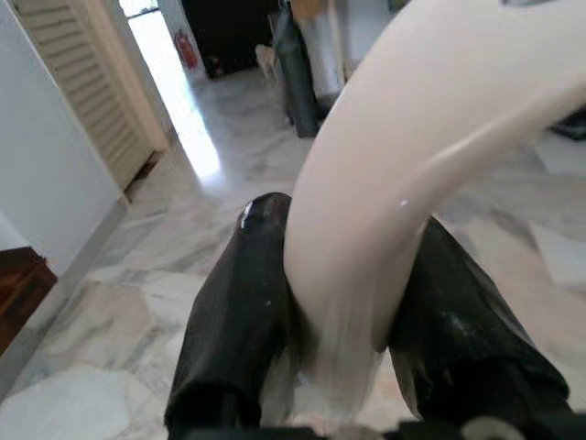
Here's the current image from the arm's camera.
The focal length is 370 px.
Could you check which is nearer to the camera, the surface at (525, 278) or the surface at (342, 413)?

the surface at (342, 413)

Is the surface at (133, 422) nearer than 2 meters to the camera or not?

yes

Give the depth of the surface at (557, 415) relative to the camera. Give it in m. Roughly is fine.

roughly 0.07 meters

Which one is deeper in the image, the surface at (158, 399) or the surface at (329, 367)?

the surface at (158, 399)

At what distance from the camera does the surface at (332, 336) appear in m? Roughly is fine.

roughly 0.07 meters

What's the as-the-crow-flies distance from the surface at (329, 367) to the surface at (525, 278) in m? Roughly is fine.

roughly 1.07 meters

